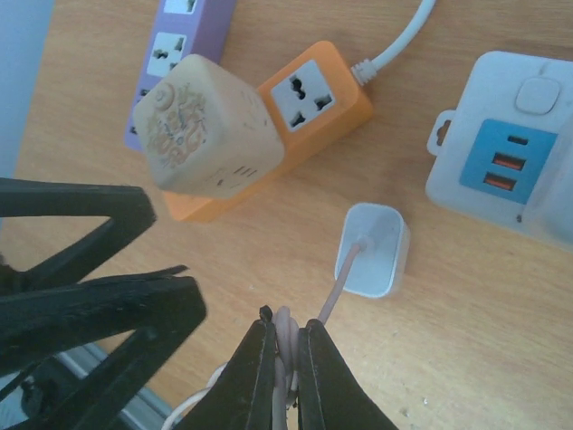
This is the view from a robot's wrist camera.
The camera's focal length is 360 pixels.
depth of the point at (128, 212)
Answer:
Approx. 0.142 metres.
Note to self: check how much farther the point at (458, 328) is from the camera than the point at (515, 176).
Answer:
Approx. 0.034 metres.
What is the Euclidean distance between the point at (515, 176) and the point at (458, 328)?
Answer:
Approx. 0.088 metres.
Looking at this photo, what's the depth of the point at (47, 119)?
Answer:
Approx. 0.401 metres.
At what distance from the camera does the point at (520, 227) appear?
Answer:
Approx. 0.161 metres.
